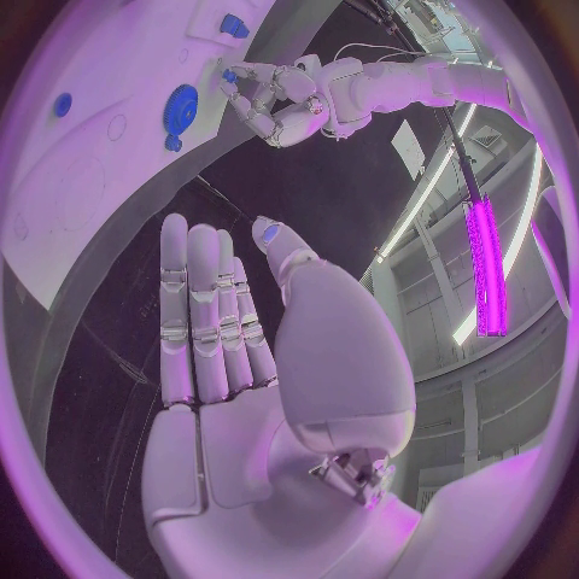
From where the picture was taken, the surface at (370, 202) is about 90cm away.
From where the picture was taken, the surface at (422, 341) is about 189cm away.
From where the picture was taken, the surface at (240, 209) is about 90cm away.
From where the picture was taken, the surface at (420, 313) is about 211cm away.
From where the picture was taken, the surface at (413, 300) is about 230cm away.
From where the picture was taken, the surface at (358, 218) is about 95cm away.
